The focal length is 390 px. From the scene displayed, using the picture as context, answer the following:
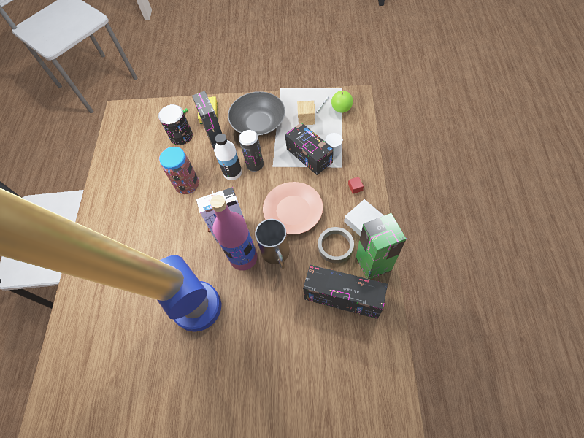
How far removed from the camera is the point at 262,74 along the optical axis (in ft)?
8.781

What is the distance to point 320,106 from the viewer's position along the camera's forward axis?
4.179 ft

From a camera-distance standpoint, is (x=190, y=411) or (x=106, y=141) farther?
(x=106, y=141)

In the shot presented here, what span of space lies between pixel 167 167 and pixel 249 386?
1.925 feet

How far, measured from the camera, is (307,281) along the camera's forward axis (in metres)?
0.915

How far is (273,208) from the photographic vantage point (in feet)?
3.642

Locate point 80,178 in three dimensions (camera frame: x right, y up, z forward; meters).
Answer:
(-1.276, 0.245, 2.370)

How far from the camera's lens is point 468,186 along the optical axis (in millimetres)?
2175

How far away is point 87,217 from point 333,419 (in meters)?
0.869

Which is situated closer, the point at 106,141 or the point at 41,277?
the point at 106,141

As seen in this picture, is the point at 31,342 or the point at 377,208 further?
the point at 31,342

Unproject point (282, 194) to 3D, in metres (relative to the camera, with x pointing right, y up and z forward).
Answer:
(-0.028, 0.070, 1.128)

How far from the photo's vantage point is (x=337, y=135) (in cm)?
116.6

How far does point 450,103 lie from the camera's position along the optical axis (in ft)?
8.058

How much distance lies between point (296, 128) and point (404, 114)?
1501 millimetres

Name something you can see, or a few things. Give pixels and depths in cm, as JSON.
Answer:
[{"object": "box", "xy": [379, 246], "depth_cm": 83.2}, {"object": "can", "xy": [251, 150], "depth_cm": 108.8}, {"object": "bottle", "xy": [227, 158], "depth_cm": 107.8}]

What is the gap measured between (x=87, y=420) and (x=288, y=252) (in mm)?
607

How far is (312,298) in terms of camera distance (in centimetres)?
96.5
